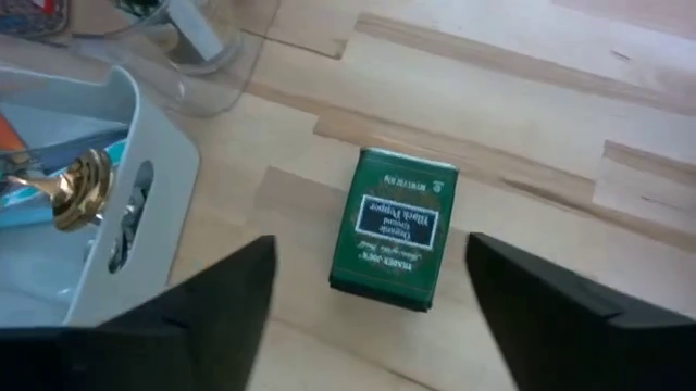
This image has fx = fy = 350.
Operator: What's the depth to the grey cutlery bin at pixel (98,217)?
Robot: 17.0 cm.
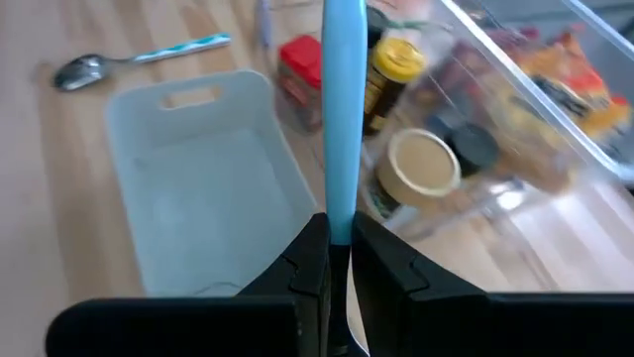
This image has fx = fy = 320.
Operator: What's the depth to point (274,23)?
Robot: 46.9 cm.
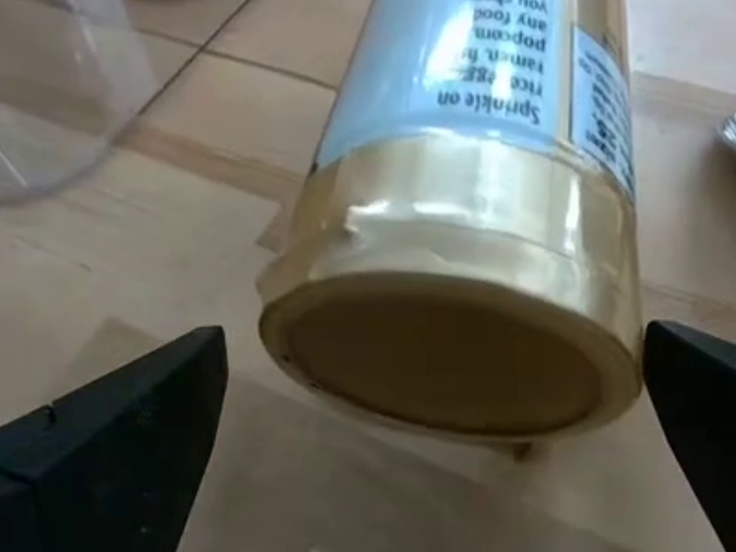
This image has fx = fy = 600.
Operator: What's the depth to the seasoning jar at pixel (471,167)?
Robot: 8.2 cm.
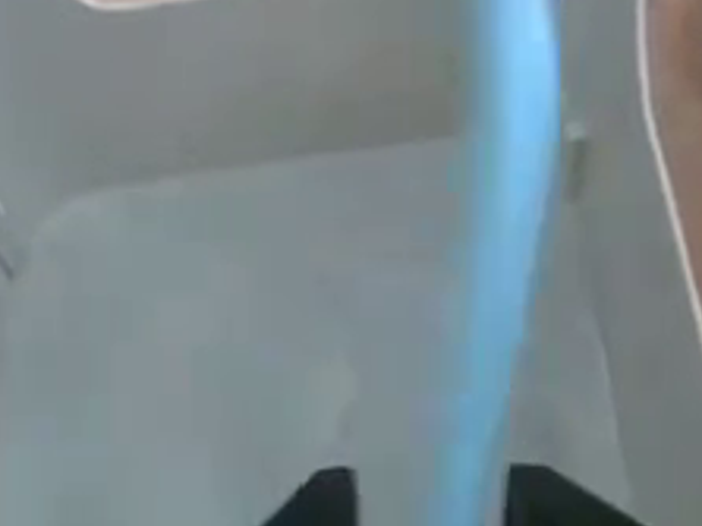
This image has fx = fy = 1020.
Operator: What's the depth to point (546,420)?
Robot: 19.4 cm.
